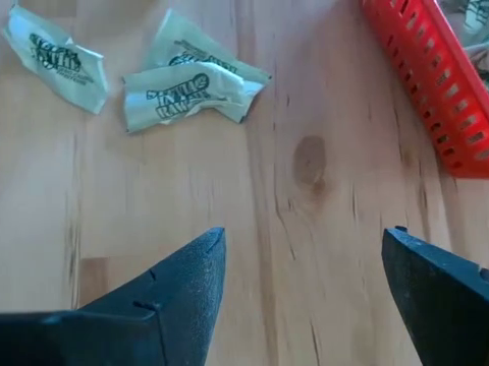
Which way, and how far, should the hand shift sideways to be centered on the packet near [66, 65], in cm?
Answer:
11.7 cm to the left.
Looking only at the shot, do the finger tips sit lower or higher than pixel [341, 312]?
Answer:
Higher.
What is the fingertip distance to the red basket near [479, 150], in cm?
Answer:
Approx. 7.9 cm.
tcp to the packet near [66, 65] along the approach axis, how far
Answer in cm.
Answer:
Approx. 8.1 cm.
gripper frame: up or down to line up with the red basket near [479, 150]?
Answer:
Up.
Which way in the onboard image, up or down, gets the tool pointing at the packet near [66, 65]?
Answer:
Up.
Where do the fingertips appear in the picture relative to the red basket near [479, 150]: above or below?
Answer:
Below.
